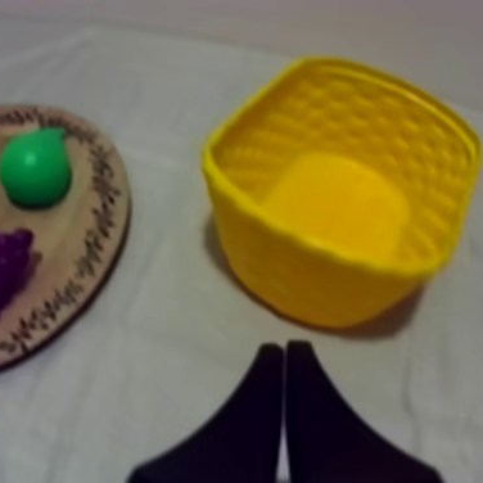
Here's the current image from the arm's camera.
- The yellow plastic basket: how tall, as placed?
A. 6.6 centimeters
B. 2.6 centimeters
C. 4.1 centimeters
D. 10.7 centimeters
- D. 10.7 centimeters
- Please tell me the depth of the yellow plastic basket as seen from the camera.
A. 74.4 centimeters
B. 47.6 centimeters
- B. 47.6 centimeters
